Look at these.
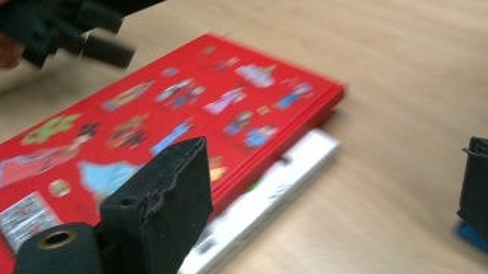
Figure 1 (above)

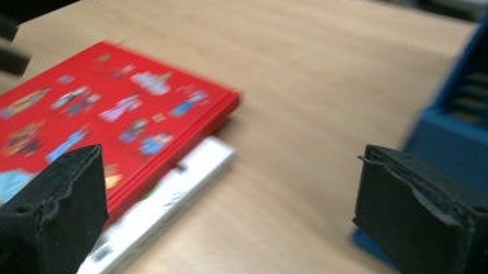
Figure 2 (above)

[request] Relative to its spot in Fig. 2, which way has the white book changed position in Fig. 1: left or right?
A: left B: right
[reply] B
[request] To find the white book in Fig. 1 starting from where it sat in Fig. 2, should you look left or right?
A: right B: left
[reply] A
